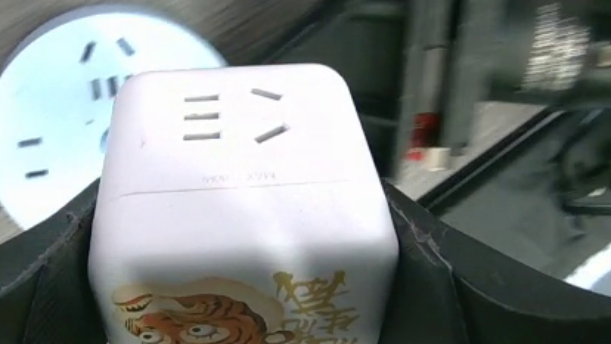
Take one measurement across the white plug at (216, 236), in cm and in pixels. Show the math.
Physical size ≈ 5.2 cm
Edges: (92, 244), (392, 225)
Apparent size = √((392 - 92)² + (244 - 225)²) = 301 px
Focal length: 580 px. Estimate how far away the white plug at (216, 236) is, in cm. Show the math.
Distance from the camera = focal length × physical size / apparent size = 580 × 5.2 / 301 = 10.0 cm
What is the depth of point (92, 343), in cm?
11.4
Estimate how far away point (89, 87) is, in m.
0.224
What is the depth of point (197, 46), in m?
0.235
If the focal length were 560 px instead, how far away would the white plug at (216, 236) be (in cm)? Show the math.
Distance from the camera = focal length × physical size / apparent size = 560 × 5.2 / 301 = 9.7 cm
